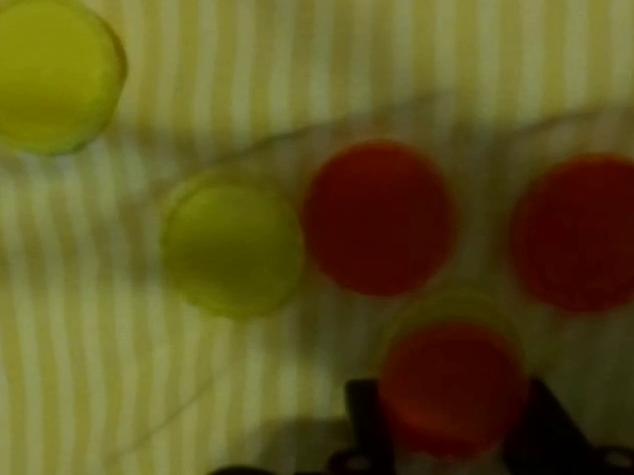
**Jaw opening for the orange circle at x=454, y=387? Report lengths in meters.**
0.030

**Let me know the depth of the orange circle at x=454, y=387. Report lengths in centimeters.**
14.5

